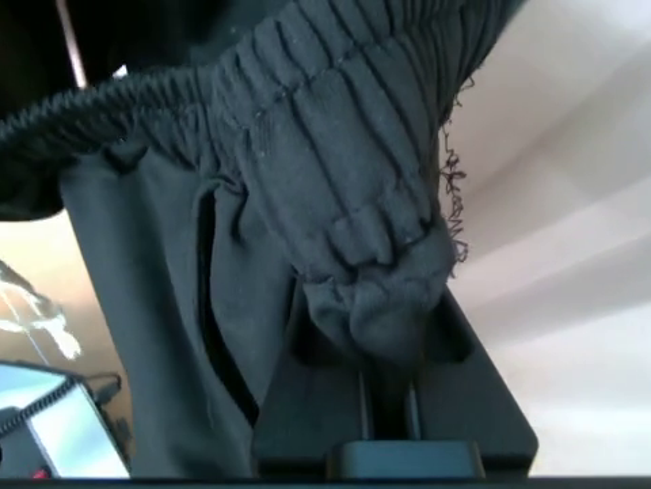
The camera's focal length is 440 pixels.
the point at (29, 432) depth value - 76.0 cm.
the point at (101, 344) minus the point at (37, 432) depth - 29.1 cm.
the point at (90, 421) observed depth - 79.1 cm.
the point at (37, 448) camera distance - 75.5 cm.
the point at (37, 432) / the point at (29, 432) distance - 1.3 cm.
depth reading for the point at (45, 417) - 77.3 cm.
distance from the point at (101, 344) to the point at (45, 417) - 29.1 cm.
